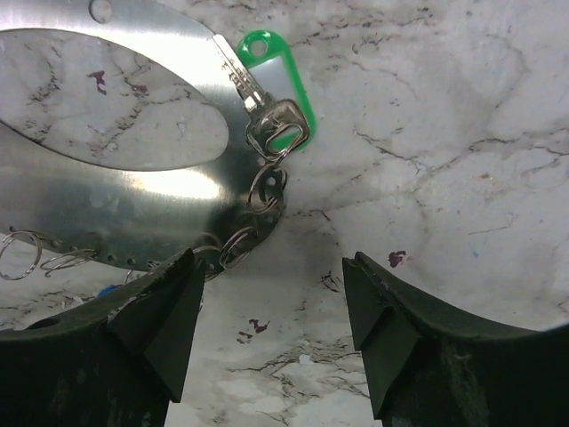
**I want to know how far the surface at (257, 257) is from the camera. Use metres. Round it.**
Roughly 0.17 metres.

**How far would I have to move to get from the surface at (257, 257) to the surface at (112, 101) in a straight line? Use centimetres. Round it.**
Looks like 9 centimetres.

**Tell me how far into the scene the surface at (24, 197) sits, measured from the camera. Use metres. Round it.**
Roughly 0.16 metres from the viewpoint.

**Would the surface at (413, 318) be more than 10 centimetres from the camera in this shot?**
nope

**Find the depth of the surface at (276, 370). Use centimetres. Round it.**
Roughly 19 centimetres from the viewpoint.

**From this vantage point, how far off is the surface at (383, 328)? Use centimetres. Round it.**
9 centimetres, roughly.

